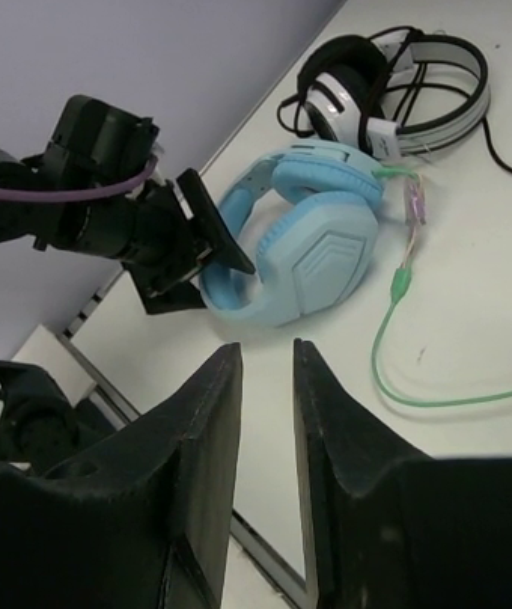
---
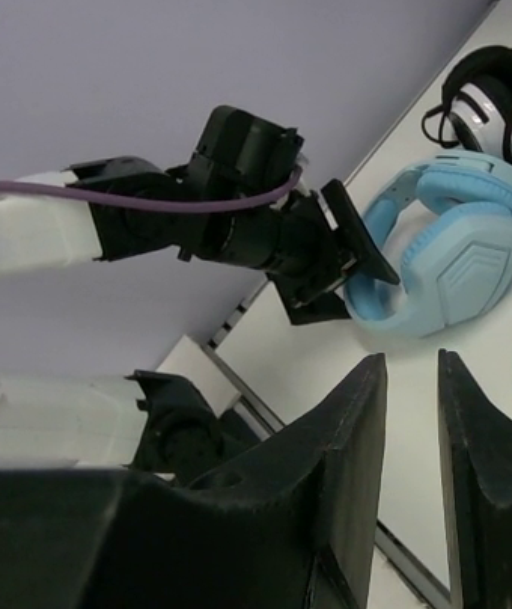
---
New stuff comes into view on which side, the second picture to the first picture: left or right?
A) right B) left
A
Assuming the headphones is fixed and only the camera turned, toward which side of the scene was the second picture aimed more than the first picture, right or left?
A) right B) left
B
